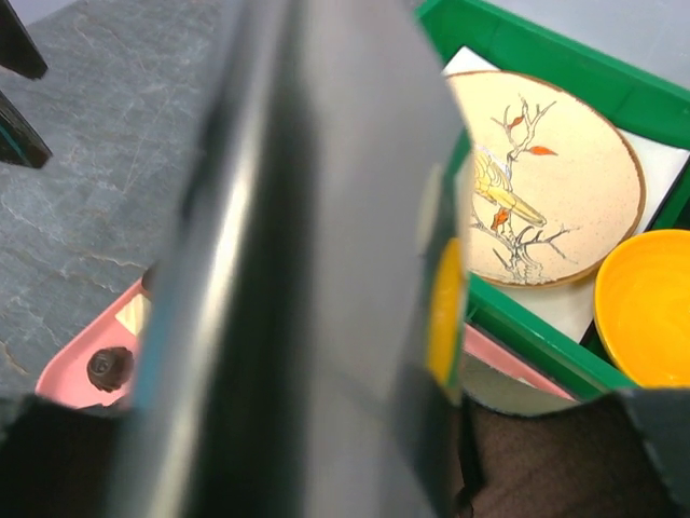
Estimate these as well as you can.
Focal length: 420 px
The camera is separated from the point at x=84, y=177 by 36.2 centimetres.
The distance between the camera and the point at x=606, y=118 comes out to 33.5 centimetres.
The z-distance from the camera to the point at x=675, y=159 is 32.6 centimetres.
The camera is separated from the point at x=624, y=312 by 26.5 centimetres.
Along the camera's viewing axis, the point at x=490, y=379 is 11.7 centimetres out.
The point at x=84, y=67 is at a depth of 42.7 centimetres.
The distance separating the point at x=606, y=118 and the point at x=624, y=312 is roughly 16.7 centimetres.
